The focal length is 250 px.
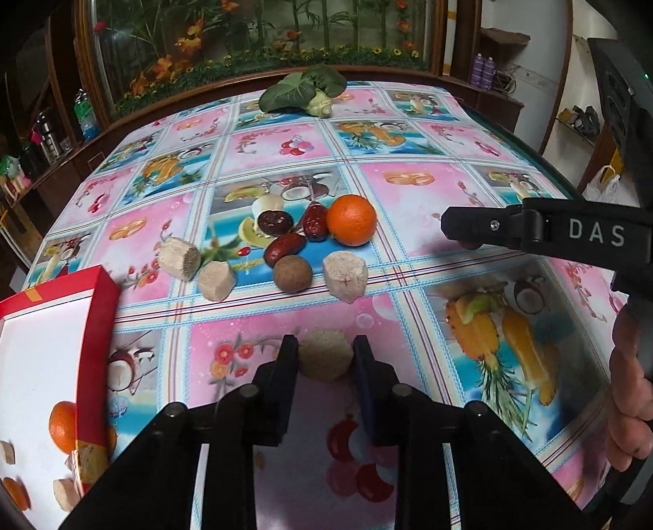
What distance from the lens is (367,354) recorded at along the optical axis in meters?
0.100

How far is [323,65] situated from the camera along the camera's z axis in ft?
1.030

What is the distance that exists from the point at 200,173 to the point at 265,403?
263 mm

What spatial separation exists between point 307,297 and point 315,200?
0.307 feet

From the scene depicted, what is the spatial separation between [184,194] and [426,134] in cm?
32.6

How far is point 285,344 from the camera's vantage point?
10.8 centimetres

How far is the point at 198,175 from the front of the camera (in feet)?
0.814

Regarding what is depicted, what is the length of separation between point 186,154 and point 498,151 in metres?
0.467

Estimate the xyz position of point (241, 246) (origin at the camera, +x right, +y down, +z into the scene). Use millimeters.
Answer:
(-61, -14, 176)

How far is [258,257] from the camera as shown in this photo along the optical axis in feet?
0.553

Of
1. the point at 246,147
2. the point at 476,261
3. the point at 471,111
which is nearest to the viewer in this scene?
the point at 476,261

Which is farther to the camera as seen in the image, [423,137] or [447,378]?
[423,137]

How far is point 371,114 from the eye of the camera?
364 mm

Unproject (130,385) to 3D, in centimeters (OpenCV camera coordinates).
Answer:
(-11.9, 7.2, 10.7)

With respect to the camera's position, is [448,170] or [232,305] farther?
[448,170]

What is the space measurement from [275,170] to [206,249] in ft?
0.367

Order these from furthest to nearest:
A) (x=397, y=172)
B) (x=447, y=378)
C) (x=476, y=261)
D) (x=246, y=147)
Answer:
(x=246, y=147), (x=397, y=172), (x=476, y=261), (x=447, y=378)

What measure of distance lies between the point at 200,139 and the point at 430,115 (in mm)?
401

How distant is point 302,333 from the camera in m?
0.133

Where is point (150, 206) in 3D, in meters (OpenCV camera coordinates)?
(-0.184, -0.064, 0.218)

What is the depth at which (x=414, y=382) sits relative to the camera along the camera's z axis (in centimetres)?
11.4

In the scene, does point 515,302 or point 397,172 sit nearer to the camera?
point 515,302

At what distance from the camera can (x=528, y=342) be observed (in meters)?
0.120
